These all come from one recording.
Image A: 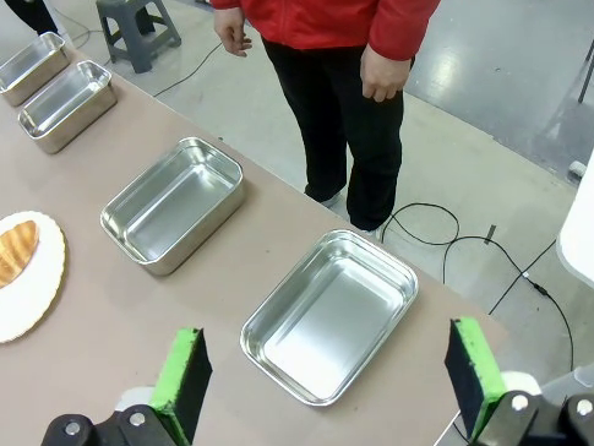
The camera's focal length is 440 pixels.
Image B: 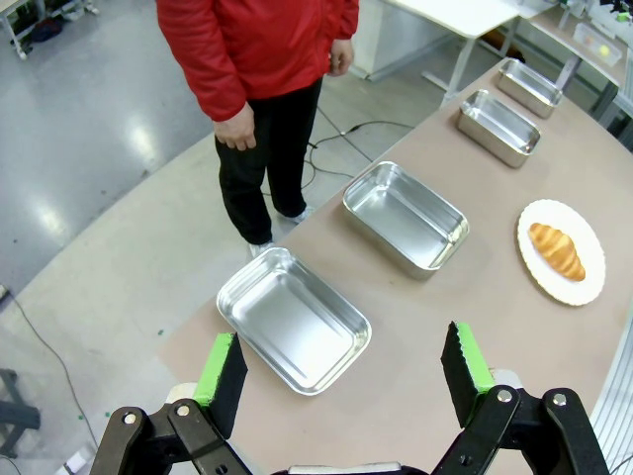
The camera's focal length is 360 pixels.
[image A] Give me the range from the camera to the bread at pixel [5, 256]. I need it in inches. Approx. 22.0 inches
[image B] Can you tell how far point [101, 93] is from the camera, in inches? Approx. 80.3 inches
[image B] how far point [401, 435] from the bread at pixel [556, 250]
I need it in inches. Approx. 16.0 inches
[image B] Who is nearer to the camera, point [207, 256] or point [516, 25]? Point [207, 256]
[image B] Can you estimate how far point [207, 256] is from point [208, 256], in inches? Approx. 0.2 inches
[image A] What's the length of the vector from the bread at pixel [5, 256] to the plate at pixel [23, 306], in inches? Approx. 3.2 inches
